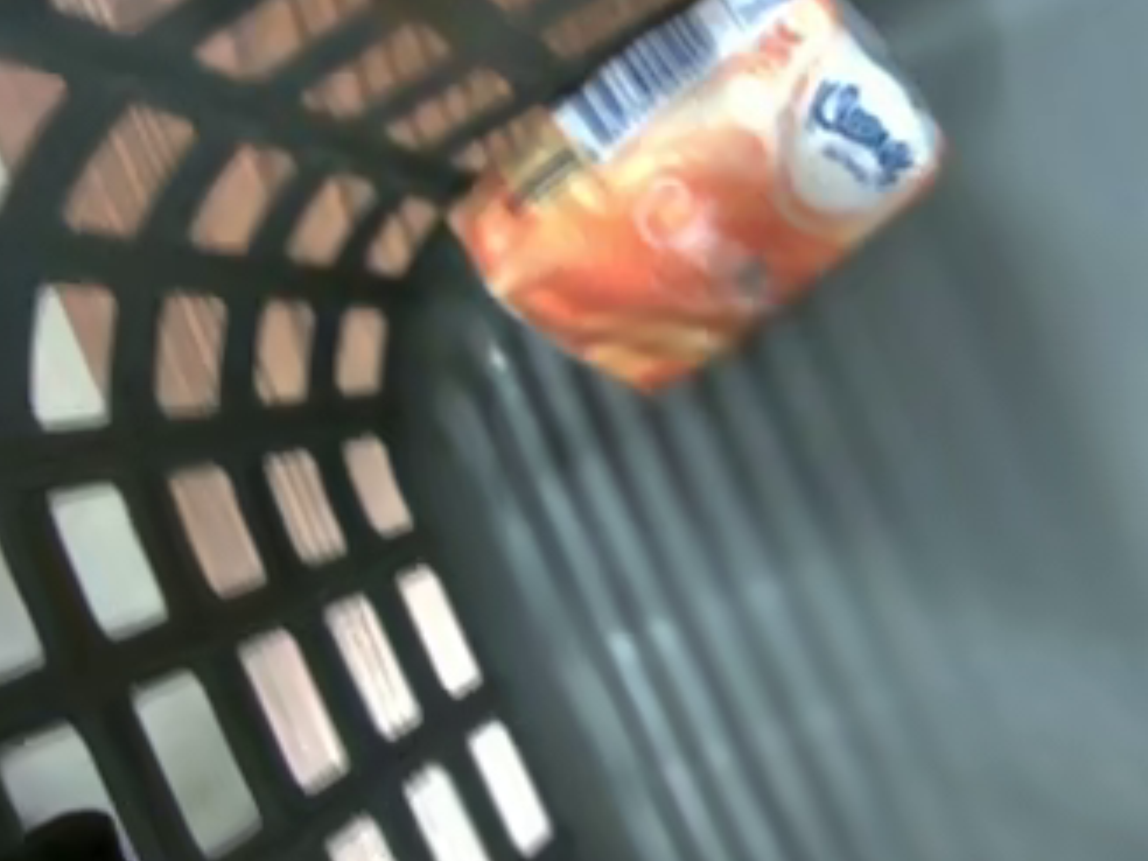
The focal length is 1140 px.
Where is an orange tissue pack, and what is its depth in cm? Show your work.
Pixel: (740, 145)
Edge pixels: (528, 323), (874, 38)
Apparent size = √((874 − 528)² + (323 − 38)²) = 448 px
Physical size ≈ 7.4 cm
Depth = focal length × physical size / apparent size = 1140 × 7.4 / 448 = 18.8 cm
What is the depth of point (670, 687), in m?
0.248
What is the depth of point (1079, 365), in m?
0.220
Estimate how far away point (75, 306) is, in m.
0.162
